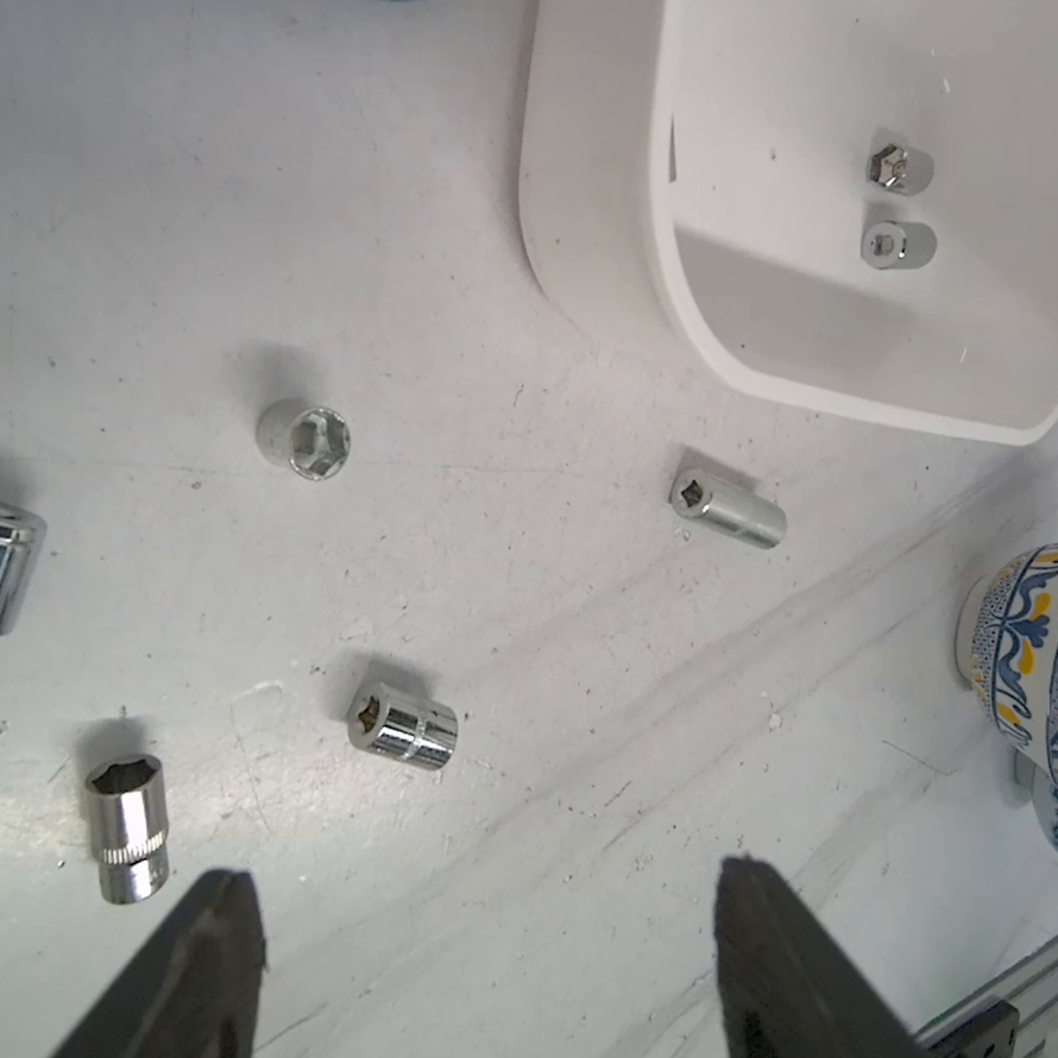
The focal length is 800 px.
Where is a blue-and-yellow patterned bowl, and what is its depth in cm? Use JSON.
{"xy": [1049, 640], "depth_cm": 36.2}
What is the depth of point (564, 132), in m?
0.190
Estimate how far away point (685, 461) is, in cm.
28.3
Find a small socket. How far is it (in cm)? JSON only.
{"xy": [398, 724], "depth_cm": 20.8}
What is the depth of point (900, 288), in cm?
33.6
